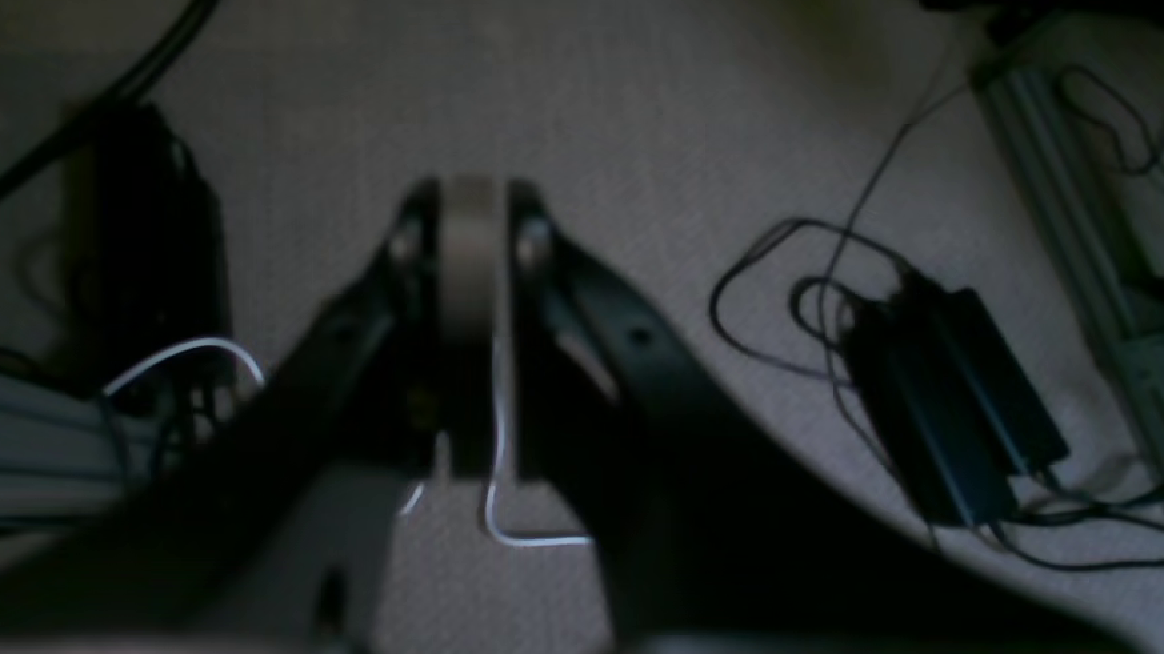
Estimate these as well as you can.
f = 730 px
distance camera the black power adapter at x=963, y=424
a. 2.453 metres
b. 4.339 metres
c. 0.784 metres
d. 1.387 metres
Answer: c. 0.784 metres
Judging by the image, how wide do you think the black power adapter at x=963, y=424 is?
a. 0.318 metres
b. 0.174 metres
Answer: b. 0.174 metres
